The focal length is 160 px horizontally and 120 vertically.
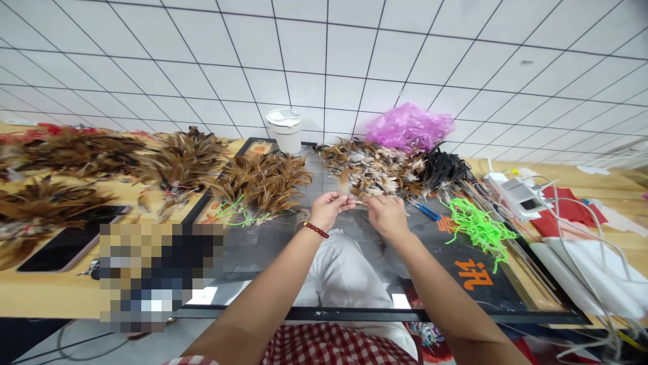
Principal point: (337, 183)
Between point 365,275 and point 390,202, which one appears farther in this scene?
point 365,275

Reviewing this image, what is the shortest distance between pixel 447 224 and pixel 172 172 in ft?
2.342

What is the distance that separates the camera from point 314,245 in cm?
30.8

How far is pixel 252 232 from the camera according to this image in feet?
3.581

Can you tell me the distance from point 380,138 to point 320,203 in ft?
0.977

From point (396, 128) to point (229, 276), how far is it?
54.1cm

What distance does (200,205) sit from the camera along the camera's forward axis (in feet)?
1.257

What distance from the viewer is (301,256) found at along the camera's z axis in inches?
11.34

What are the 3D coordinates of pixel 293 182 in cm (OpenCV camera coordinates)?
(-11.7, -0.5, 42.3)

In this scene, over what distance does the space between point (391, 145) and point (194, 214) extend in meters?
0.548

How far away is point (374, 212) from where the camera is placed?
0.335 m

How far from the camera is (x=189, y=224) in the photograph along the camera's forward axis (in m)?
0.357

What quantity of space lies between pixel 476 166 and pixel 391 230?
1.877 feet

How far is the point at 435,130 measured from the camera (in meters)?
0.489

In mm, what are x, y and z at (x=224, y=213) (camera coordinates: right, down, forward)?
(-268, 91, 378)

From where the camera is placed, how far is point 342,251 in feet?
1.445

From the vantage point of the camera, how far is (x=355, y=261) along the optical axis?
1.385 feet

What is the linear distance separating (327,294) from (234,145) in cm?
65.6

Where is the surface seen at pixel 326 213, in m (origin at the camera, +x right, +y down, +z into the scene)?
(-0.022, 0.078, 0.325)
